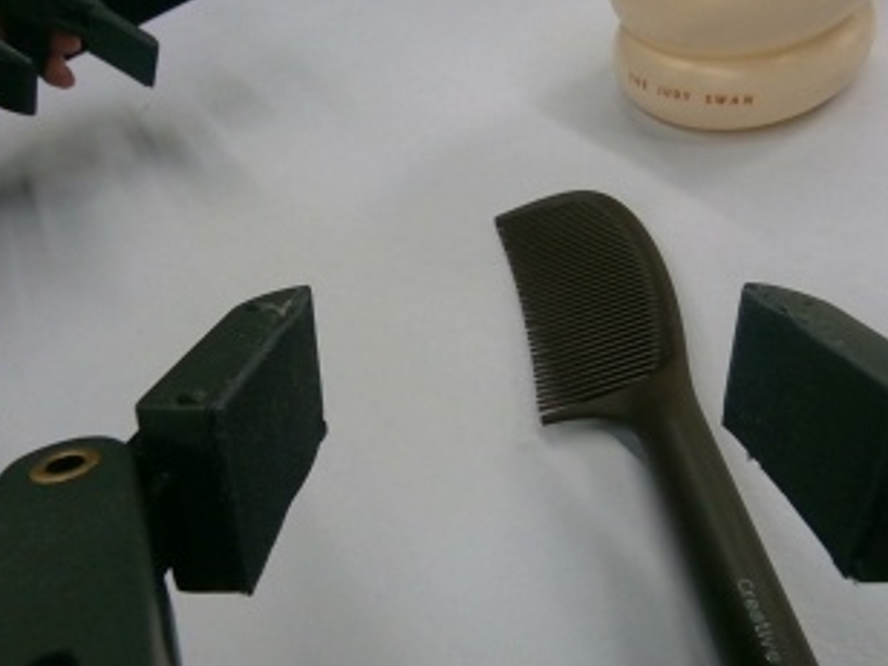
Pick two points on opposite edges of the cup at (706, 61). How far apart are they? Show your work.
True span ≈ 9.5 cm
Opposite edges: (615, 61), (863, 61)
Apparent span = 863 − 615 = 248 px
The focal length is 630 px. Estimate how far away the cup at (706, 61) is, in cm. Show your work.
Distance = focal length × true span ÷ apparent span = 630 × 9.5 ÷ 248 = 24.1 cm
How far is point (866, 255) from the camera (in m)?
0.205
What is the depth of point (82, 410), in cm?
24.9
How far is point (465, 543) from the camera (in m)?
0.177
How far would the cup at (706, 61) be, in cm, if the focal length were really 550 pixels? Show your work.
Distance = focal length × true span ÷ apparent span = 550 × 9.5 ÷ 248 = 21.1 cm
